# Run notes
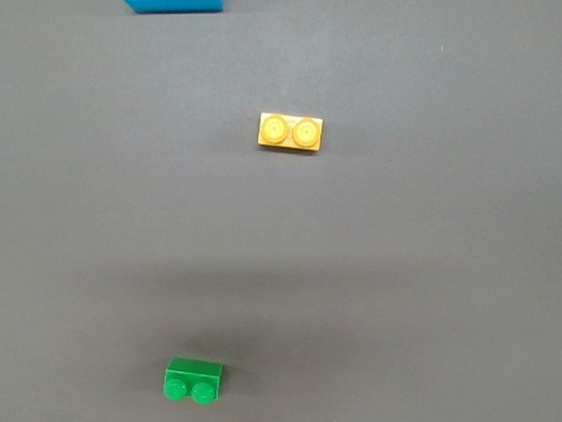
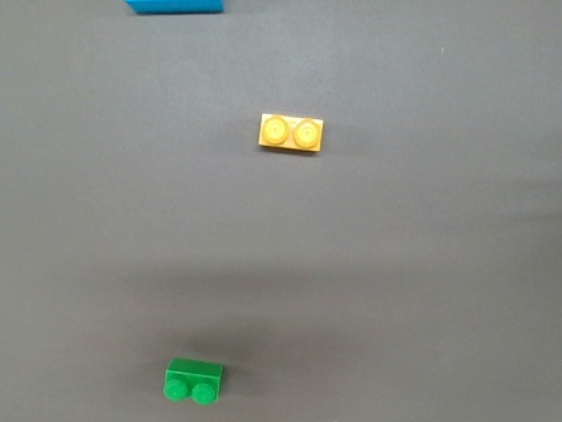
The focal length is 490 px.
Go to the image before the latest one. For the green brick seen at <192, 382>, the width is 0.044 m.
